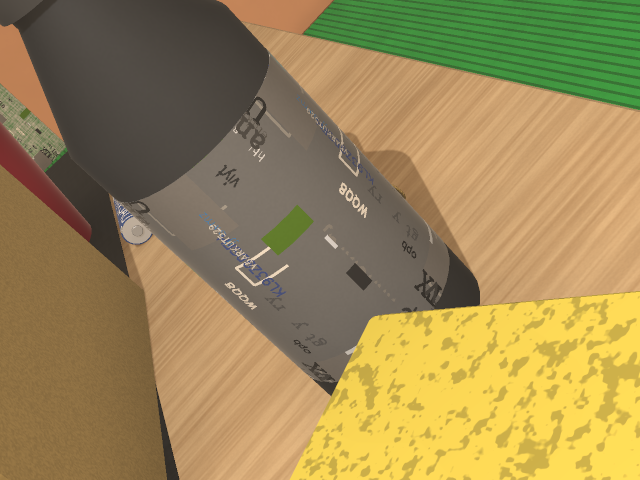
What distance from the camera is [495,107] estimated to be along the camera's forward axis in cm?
39.1

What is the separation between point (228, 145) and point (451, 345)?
0.070 meters

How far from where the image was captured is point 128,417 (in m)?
0.379

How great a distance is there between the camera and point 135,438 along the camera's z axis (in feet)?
1.222

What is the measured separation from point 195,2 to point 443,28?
1971 millimetres

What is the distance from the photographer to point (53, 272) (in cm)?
41.3

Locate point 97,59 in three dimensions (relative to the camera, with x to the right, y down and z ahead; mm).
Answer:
(-51, -41, 266)

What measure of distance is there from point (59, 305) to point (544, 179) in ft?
0.551

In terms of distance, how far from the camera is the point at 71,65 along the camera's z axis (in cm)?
26.8

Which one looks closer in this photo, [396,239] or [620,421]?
[620,421]

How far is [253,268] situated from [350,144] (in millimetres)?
42

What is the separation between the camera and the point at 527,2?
204.6 centimetres

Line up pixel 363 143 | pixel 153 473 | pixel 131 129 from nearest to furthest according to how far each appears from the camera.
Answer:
pixel 131 129 < pixel 153 473 < pixel 363 143

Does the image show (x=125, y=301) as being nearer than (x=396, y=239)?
No

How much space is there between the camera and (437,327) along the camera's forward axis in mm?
268

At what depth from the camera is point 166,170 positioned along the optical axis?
274 mm

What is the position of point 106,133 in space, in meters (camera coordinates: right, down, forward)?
(-0.049, -0.025, 0.271)

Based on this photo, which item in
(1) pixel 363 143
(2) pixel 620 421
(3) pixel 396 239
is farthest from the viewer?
(1) pixel 363 143

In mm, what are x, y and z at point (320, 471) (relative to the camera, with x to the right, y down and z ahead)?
(0, 52, 261)

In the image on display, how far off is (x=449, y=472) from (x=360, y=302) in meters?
0.075

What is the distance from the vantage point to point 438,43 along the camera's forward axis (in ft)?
7.130

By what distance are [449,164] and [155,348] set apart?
134 millimetres
